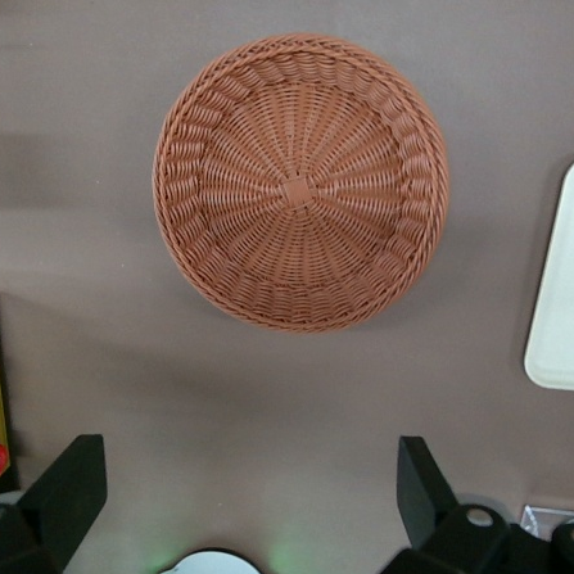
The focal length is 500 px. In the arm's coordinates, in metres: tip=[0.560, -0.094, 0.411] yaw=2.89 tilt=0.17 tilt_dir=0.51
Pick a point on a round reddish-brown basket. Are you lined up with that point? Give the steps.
Round reddish-brown basket: at (302, 175)
Where the gripper would land: (322, 231)
Gap right in the picture: about -0.022 m
Gap up in the picture: about 0.060 m
Picture right, in the arm's axes = (cos(yaw), sin(yaw)) = (cos(2.89), sin(2.89)) = (-0.969, 0.249)
Picture up, in the arm's axes = (-sin(yaw), cos(yaw)) = (-0.249, -0.969)
Move = gap right * picture right + gap up * picture up = -0.022 * (-0.969, 0.249) + 0.060 * (-0.249, -0.969) = (0.006, -0.064) m
Target = tip + move = (0.560, -0.094) + (0.006, -0.064) = (0.566, -0.158) m
Length of the move = sqrt(0.006^2 + (-0.064)^2) = 0.064 m
Lined up (within 0.02 m)? 0.064 >= 0.02, so no
